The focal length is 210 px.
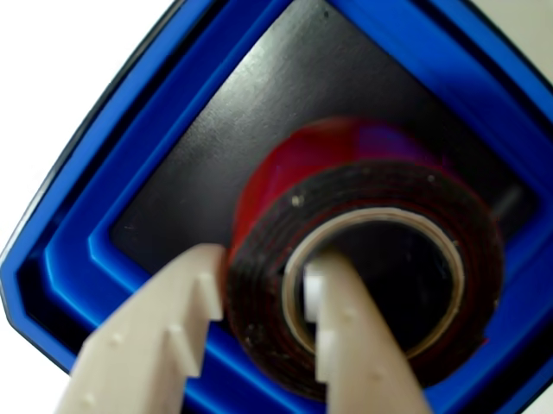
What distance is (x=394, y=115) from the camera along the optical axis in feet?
0.49

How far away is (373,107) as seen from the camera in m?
0.15

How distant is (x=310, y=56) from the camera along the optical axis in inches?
5.78

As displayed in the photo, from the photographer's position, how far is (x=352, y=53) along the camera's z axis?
0.477ft
